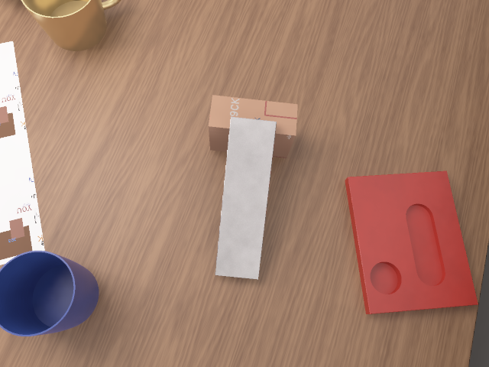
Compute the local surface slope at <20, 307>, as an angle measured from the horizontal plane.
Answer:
88°
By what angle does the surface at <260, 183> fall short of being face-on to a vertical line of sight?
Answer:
25°
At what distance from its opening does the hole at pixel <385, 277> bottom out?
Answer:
11 mm
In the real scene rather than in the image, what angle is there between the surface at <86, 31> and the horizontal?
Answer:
85°
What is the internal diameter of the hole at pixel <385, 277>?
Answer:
37 mm
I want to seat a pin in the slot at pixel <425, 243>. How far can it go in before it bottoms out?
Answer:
7 mm
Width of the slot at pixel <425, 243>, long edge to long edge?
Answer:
34 mm
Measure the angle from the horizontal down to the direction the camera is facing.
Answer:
72°
